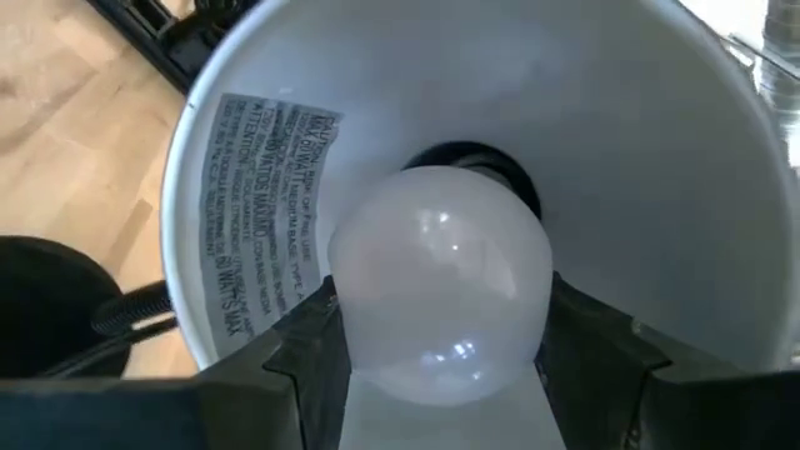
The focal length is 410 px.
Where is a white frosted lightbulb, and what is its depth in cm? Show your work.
Position in the image: (440, 255)
Endpoints: (421, 168), (471, 400)
Apparent span = √((471 - 421)² + (400 - 168)²) = 237 px
Real span ≈ 5.3 cm
Depth = focal length × real span / apparent span = 410 × 5.3 / 237 = 9.2 cm
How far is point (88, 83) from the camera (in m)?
0.358
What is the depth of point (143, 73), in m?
0.418
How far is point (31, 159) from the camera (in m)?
0.294
